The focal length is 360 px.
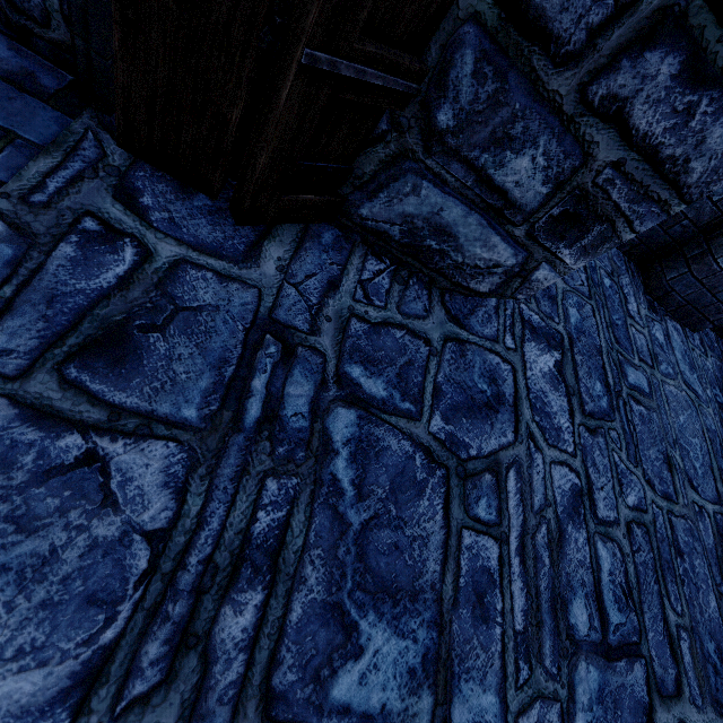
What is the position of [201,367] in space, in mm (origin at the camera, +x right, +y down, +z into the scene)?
(-517, 20, 1169)

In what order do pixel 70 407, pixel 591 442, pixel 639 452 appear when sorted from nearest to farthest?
pixel 70 407 → pixel 591 442 → pixel 639 452

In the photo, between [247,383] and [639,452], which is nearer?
[247,383]

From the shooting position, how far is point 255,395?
1227mm

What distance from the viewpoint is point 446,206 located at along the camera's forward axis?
1.50 m

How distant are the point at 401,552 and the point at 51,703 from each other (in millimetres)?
959

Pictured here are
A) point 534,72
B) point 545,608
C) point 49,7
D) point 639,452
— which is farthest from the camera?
point 639,452

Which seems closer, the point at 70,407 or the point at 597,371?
the point at 70,407

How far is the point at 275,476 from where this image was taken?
116cm

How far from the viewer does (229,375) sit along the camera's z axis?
3.96 feet

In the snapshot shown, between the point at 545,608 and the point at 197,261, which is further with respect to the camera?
the point at 545,608

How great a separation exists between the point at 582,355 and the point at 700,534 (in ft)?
4.78

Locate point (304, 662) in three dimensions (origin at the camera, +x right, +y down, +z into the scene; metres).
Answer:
(-0.16, 0.85, 1.02)

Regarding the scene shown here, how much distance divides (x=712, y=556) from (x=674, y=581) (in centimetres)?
64

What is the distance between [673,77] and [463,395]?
1.28 metres

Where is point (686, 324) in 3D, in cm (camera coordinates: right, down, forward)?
(357, -40, 397)

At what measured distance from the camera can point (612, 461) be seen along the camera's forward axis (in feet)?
7.32

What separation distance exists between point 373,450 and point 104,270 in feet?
3.55

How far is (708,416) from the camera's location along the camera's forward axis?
3.37m

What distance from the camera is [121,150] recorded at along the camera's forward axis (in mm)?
1297

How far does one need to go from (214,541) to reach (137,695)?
34cm

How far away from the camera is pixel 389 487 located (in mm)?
1363

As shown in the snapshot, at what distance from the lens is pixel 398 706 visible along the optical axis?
1.11 metres
